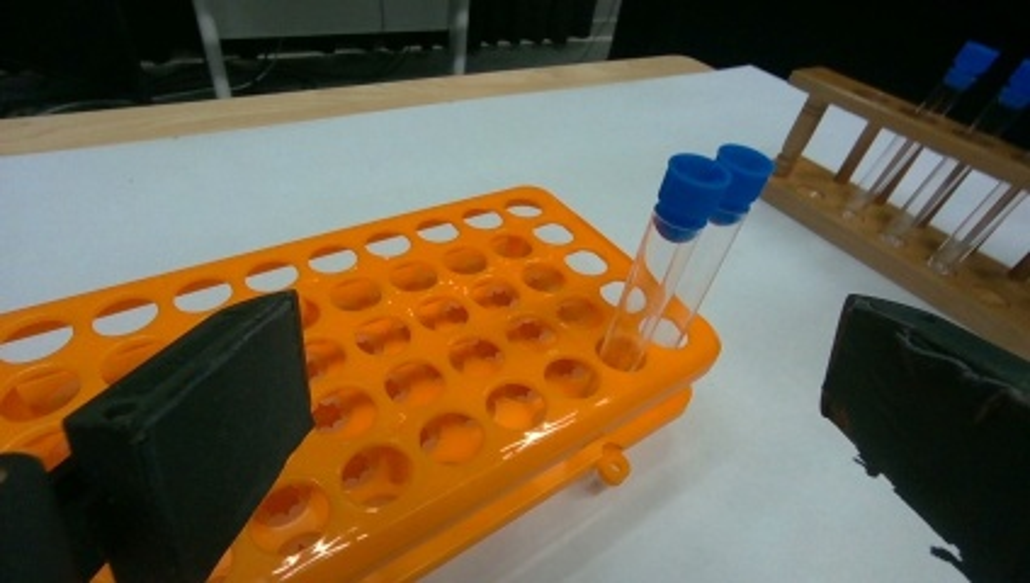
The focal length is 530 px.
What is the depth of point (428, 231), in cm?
24.7
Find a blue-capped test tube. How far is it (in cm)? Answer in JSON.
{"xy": [695, 183], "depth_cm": 13.1}
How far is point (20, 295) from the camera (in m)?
0.226
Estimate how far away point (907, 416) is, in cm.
7.0
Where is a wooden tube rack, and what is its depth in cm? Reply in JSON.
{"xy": [982, 297], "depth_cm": 30.3}
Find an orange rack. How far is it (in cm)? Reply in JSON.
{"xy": [474, 406], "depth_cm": 15.8}
